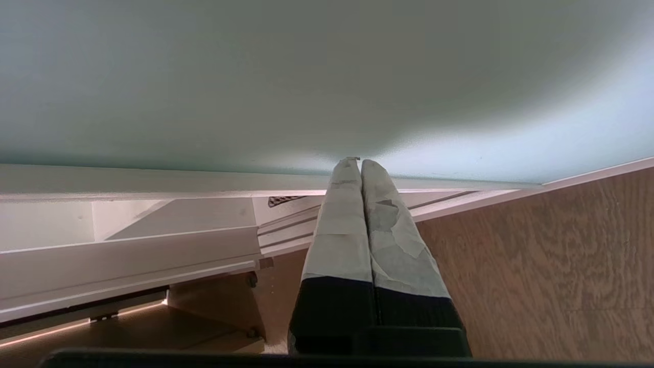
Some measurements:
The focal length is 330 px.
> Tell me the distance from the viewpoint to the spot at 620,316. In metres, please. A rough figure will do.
Around 0.57 m.
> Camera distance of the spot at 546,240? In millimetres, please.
Around 634 mm.
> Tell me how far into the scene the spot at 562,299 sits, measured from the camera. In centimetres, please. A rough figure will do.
Around 62 cm.
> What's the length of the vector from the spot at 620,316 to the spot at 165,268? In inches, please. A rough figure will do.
Around 38 in.
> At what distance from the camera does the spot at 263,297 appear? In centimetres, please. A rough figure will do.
Around 116 cm.
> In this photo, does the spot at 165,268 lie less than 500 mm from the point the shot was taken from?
No.
